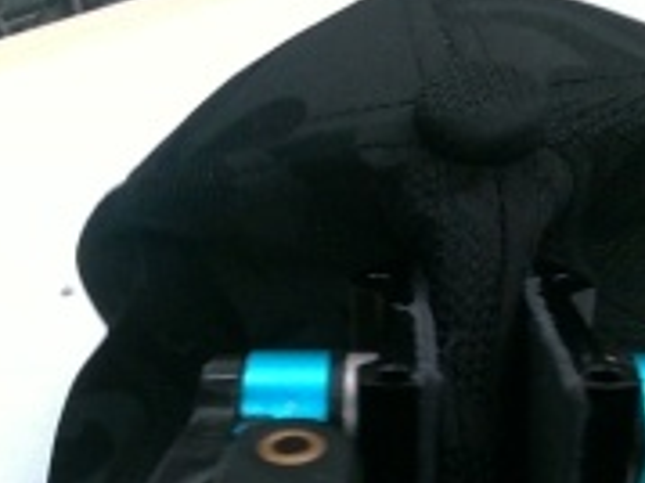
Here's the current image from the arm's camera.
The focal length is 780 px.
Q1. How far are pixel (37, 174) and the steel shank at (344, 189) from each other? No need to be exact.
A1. Not in the image

Q2. Measure the straight-line distance from pixel (499, 300) to pixel (45, 142). No need to be exact.
A2. Approx. 28 centimeters

Q3. Point to a black cap, then give the depth in centimetres.
A3. (491, 214), 10 centimeters

